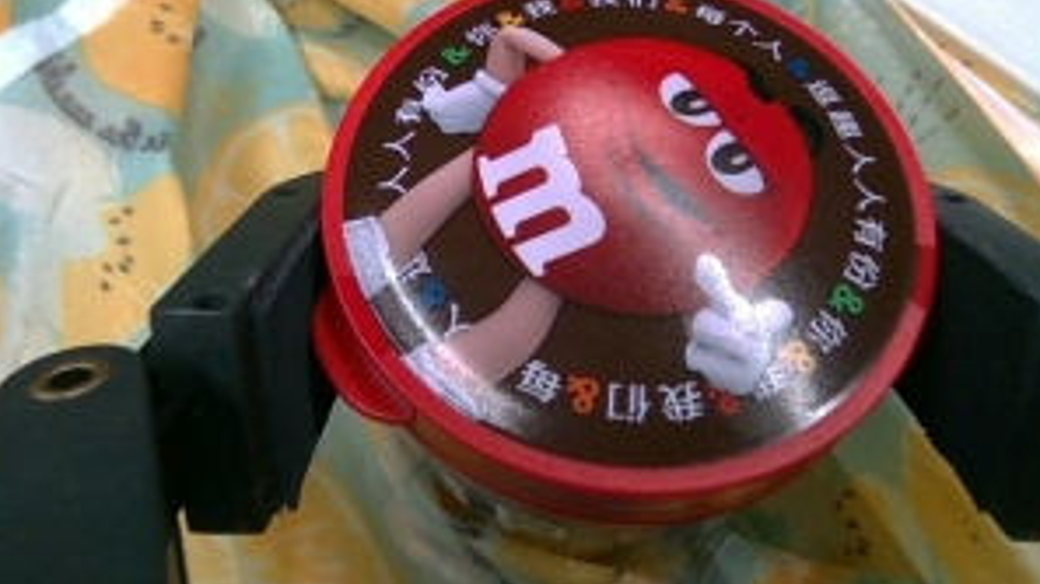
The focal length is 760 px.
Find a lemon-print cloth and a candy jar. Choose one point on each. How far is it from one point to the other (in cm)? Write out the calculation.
Lemon-print cloth: at (99, 50), depth ≈ 12.7 cm
Candy jar: at (625, 229), depth ≈ 7.8 cm
Gap in the image plane ≈ 8.7 cm
Depth gap = 12.7 − 7.8 = 4.9 cm
Straight-line distance = √(gap in the image plane² + depth gap²) = √(8.7² + 4.9²) = 10.0 cm
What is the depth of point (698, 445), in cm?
6.8
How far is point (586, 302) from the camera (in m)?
0.07
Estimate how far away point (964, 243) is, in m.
0.08
